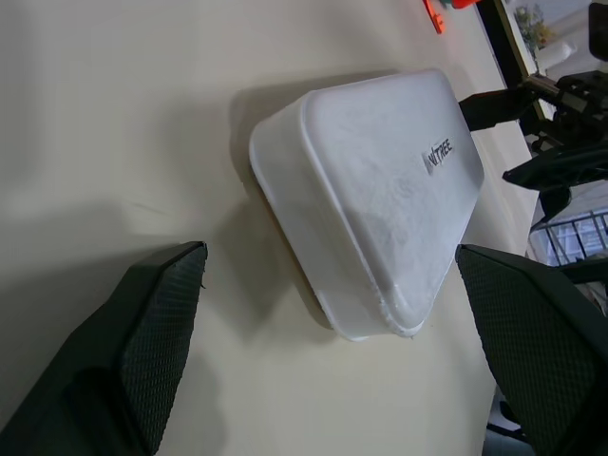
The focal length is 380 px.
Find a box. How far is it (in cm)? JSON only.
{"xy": [370, 190], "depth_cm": 11.2}
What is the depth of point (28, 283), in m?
0.08
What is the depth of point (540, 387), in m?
0.07
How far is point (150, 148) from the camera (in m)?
0.10
